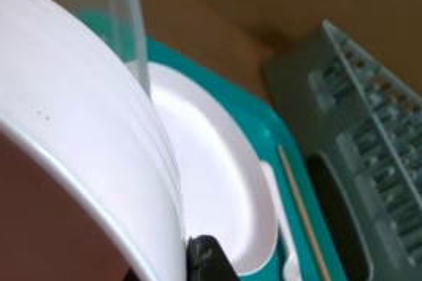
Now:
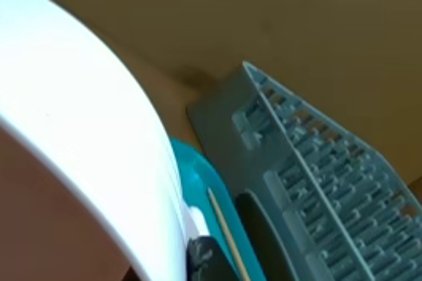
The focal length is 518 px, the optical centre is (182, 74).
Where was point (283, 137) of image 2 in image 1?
[360, 101]
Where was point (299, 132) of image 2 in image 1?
[375, 99]
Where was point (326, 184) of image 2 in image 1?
[401, 154]
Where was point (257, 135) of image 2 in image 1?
[332, 98]
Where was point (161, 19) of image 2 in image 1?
out of view
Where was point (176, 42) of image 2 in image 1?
out of view
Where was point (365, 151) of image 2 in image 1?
out of view
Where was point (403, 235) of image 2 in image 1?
out of view
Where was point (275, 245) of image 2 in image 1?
[344, 209]
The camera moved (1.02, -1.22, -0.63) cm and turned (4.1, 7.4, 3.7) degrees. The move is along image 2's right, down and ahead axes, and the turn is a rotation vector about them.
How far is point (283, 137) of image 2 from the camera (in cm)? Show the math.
Match in image 1: (360, 101)
Lens distortion: small
With the camera's turn undone = (360, 101) rotated by (-4.1, -7.4, -3.7) degrees = (291, 128)
Shift in y = 128 - 137 = -9 px, too small to triangulate
Depth ~ 59.8 cm
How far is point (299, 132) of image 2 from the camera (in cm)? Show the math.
Match in image 1: (375, 99)
Lens distortion: small
With the camera's turn undone = (375, 99) rotated by (-4.1, -7.4, -3.7) degrees = (305, 125)
Shift in y = 125 - 132 = -7 px, too small to triangulate
Depth ~ 83.4 cm
